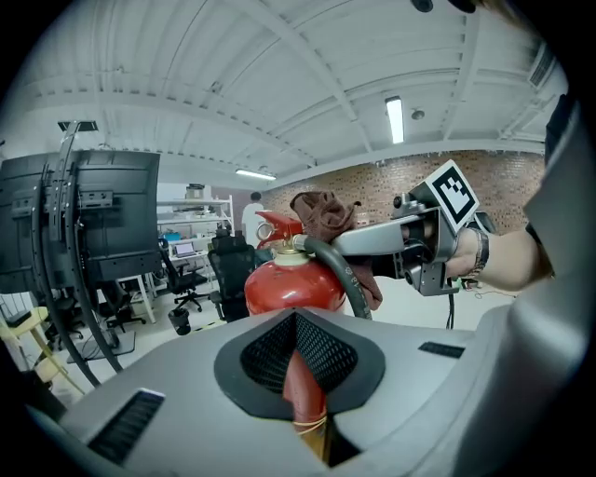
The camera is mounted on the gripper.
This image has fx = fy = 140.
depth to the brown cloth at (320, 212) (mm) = 162
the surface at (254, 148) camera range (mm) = 2692
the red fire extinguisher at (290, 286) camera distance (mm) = 126
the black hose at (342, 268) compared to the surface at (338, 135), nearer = black hose at (342, 268)
